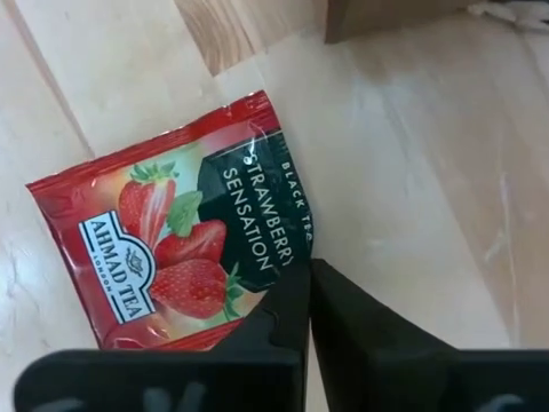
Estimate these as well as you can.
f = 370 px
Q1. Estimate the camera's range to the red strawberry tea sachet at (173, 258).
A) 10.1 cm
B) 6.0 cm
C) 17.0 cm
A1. A

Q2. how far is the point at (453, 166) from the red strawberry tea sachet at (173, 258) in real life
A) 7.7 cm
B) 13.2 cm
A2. A

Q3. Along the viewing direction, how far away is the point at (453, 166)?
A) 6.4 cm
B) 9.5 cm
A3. B

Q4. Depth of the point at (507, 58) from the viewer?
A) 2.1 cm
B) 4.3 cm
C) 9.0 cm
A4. C

